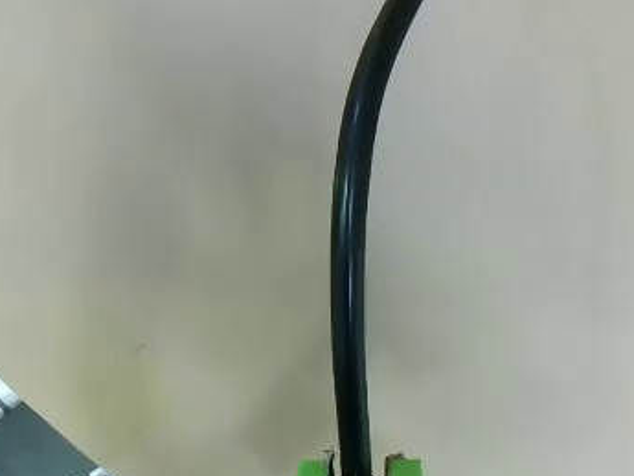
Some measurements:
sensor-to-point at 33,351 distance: 207 mm
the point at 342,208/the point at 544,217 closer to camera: The point at 342,208
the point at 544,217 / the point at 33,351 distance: 174 mm
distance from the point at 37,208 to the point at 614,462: 228 mm
